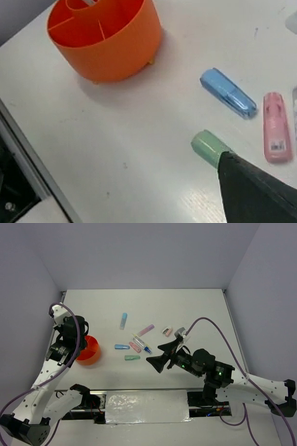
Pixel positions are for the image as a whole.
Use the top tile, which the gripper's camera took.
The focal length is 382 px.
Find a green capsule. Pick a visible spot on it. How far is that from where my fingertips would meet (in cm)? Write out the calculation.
Where the fingertips would meet: pixel (107, 162), depth ~ 14.9 cm
Green capsule: pixel (211, 146), depth ~ 43.0 cm
Forward = object depth - fingertip depth = 43.0 - 14.9 = 28.1 cm
Right of the fingertips ~ 10.5 cm
Down from the fingertips ~ 1.8 cm
Total distance = sqrt(forward**2 + right**2 + down**2) = sqrt(28.1**2 + 10.5**2 + 1.8**2) = 30.1 cm
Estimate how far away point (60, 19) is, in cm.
54.8
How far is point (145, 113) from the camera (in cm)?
50.4
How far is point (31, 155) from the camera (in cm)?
54.3
